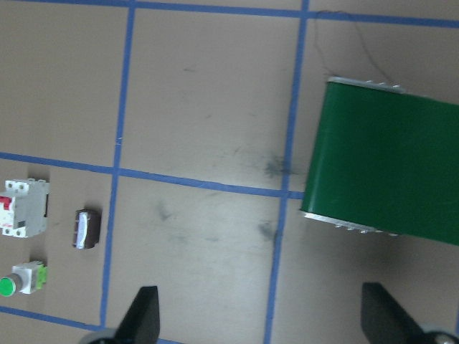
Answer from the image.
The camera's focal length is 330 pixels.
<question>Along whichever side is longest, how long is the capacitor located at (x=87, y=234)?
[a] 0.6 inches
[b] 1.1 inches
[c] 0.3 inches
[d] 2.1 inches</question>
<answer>d</answer>
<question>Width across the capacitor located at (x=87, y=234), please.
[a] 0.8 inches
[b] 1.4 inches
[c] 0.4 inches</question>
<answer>b</answer>
